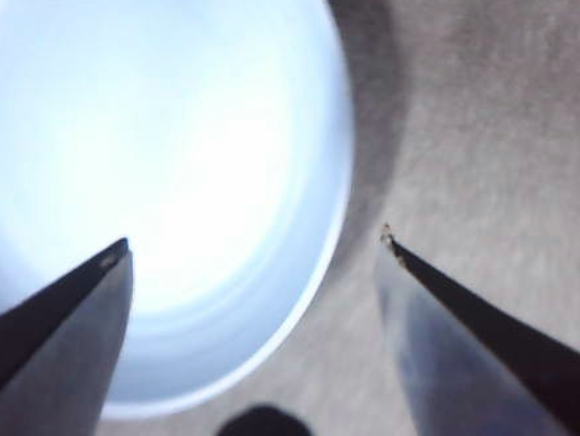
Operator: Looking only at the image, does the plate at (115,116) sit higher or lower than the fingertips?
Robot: Higher
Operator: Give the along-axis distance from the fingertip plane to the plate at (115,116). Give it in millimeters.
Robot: 117 millimeters
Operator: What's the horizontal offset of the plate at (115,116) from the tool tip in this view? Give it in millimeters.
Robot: Left 56 millimeters
